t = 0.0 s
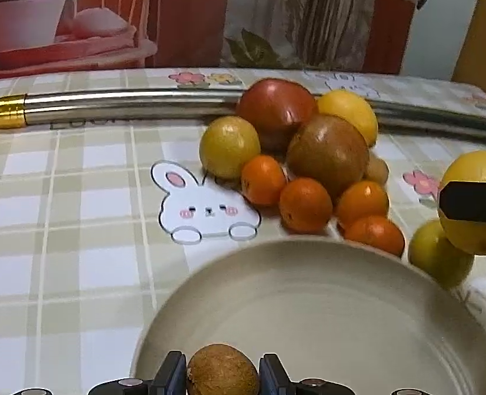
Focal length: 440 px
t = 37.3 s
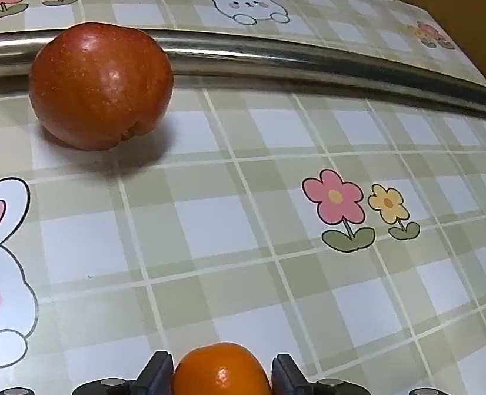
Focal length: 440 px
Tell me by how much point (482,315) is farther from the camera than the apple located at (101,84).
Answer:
about 62 millimetres
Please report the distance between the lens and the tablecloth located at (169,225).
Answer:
about 197 millimetres
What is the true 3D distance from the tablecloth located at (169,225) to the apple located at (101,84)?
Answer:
about 70 millimetres
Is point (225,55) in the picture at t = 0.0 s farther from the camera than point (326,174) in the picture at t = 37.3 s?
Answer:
yes
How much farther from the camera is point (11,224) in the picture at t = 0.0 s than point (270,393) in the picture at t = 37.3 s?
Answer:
121 millimetres
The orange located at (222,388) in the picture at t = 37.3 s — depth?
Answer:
about 128 millimetres
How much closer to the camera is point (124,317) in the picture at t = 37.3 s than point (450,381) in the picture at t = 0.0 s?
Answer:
37 millimetres
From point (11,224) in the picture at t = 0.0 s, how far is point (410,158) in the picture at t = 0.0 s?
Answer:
about 343 millimetres
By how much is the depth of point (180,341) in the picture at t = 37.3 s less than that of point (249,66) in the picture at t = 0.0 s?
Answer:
565 millimetres
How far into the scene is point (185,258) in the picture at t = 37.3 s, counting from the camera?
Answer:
about 189 millimetres
